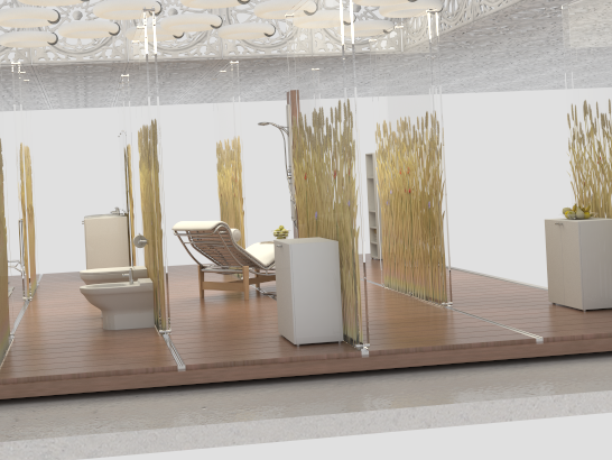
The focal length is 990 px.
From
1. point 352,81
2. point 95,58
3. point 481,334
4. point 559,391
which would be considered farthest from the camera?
point 95,58

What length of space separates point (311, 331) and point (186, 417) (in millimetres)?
1555

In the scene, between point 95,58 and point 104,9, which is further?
point 95,58

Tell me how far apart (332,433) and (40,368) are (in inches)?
83.3

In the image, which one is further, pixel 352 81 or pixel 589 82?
pixel 589 82

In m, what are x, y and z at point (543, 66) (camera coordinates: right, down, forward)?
(3.86, -2.68, 16.52)

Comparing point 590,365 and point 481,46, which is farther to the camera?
point 481,46

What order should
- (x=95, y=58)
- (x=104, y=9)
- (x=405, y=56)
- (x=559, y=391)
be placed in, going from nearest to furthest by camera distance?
(x=559, y=391) → (x=405, y=56) → (x=104, y=9) → (x=95, y=58)

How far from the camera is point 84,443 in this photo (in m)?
5.49

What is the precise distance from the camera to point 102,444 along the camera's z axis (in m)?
5.51

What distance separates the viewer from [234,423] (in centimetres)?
567

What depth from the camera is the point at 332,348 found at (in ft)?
23.0

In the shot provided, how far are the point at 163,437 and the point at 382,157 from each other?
17.3ft

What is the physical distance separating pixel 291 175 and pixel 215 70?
75.4 inches

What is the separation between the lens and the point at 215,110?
13.2 m

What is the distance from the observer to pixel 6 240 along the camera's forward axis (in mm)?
7669

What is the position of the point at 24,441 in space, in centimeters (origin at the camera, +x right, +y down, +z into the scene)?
(-155, 116, 542)

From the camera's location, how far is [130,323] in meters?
8.30

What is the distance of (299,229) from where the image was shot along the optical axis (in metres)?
8.44

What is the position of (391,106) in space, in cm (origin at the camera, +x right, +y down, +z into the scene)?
(84, -122, 984)

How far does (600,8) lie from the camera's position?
8.34 m

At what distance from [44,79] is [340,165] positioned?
324 inches

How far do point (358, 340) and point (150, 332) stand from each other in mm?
2002
